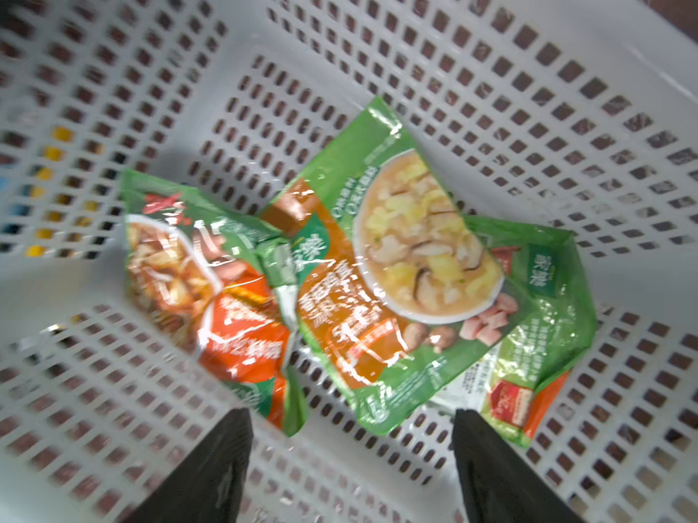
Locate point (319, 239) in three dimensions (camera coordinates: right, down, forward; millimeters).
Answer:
(-19, -13, 190)

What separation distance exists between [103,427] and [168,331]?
0.200 ft

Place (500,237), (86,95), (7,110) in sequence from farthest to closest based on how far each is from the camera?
(500,237) > (86,95) > (7,110)

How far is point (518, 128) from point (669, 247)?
0.305 ft

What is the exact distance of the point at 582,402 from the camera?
0.169 metres

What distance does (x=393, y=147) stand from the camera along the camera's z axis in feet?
0.595

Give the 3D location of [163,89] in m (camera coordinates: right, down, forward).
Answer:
(-0.109, -0.094, 0.171)

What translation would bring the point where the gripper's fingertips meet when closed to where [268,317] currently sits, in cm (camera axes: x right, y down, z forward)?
(-5.2, -1.6, 9.2)

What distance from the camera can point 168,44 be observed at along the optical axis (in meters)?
0.161

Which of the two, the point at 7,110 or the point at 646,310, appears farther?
the point at 646,310

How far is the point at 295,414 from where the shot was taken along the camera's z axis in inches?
7.62

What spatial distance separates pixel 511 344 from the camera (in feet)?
0.631

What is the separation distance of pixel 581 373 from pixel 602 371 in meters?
0.010

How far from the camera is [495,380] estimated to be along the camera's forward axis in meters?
0.194

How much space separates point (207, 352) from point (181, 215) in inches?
3.22

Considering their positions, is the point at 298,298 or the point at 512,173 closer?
the point at 512,173

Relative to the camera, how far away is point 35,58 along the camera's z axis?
0.404 feet

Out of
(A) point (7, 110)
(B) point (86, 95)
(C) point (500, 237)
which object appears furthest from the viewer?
(C) point (500, 237)

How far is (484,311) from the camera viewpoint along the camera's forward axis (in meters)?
0.178

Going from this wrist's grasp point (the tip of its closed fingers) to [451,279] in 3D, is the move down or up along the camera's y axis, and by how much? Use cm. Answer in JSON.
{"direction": "up", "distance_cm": 3.9}

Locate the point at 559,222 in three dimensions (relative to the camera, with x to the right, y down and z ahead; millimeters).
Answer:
(126, -22, 175)

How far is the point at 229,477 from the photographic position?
8.3 centimetres

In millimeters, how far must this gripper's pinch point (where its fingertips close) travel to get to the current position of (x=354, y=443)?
135

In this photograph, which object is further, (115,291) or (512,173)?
(115,291)

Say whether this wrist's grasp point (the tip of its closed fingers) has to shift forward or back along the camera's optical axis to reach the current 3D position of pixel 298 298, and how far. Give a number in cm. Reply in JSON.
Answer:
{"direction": "forward", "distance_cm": 9.7}

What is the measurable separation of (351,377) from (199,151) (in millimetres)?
175

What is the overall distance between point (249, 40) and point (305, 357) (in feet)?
0.667
